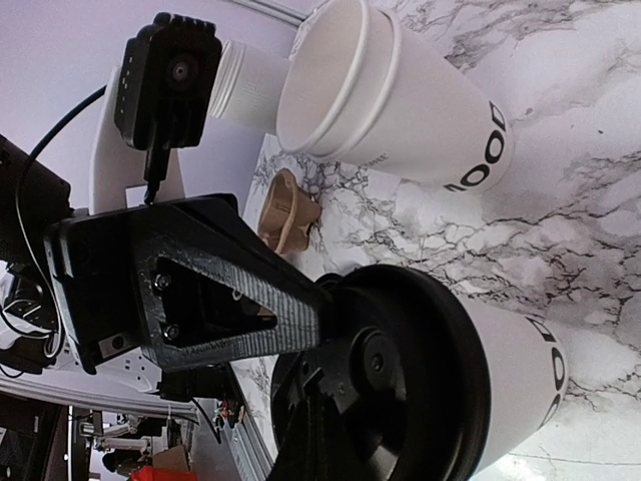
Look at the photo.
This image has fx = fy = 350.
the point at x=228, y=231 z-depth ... 12.2 centimetres.
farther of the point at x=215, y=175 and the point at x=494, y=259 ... The point at x=215, y=175.
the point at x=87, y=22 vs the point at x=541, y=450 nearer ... The point at x=541, y=450.
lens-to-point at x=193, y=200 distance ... 13.8 centimetres.
